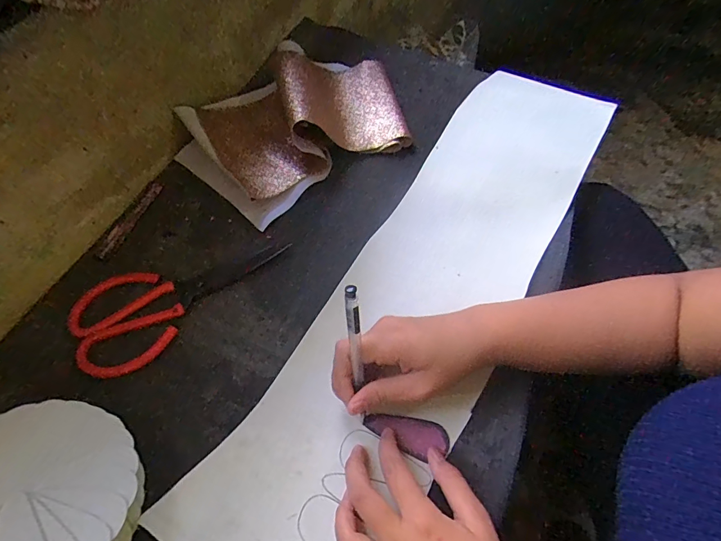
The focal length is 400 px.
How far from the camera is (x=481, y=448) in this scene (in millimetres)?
319

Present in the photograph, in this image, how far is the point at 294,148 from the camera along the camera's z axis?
46.3cm

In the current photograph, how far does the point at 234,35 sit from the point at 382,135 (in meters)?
0.253

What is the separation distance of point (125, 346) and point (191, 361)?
0.060 m

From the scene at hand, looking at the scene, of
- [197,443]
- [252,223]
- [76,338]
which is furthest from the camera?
[252,223]

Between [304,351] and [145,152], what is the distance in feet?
0.940

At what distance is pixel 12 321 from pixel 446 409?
40.2 centimetres

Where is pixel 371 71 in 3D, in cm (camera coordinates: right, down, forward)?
(1.4, -26.1, 52.8)

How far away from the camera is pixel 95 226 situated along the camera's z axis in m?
0.414

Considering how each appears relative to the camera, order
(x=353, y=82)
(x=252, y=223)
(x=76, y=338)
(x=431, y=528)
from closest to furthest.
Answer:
(x=431, y=528) < (x=76, y=338) < (x=252, y=223) < (x=353, y=82)

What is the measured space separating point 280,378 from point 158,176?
0.285 metres

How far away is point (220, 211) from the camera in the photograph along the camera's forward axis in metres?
0.441

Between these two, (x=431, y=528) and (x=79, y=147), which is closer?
(x=431, y=528)

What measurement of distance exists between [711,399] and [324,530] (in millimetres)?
290

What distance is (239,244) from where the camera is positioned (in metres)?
0.420

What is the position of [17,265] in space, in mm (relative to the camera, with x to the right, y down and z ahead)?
(-305, -4, 358)

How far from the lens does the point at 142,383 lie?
34.8cm

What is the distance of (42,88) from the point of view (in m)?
0.327

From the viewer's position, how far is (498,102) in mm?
512

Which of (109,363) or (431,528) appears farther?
(109,363)

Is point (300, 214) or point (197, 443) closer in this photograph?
point (197, 443)

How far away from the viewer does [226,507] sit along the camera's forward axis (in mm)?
294

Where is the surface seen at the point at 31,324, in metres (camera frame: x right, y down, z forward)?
(-0.309, 0.050, 0.377)
